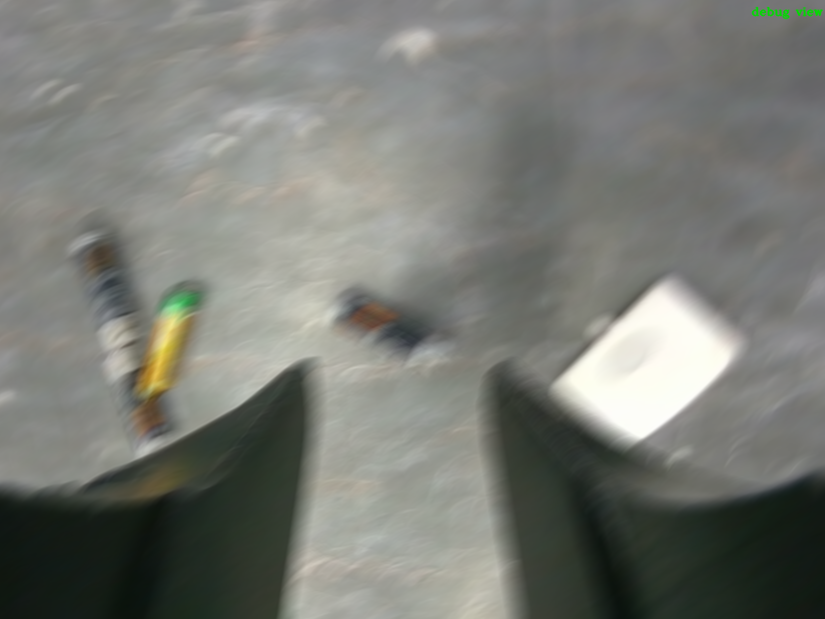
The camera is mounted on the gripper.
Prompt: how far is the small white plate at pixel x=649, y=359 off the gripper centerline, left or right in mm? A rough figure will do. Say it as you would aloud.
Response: right: eighty millimetres

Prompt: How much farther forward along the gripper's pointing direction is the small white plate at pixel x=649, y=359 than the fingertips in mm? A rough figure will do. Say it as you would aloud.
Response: twenty millimetres

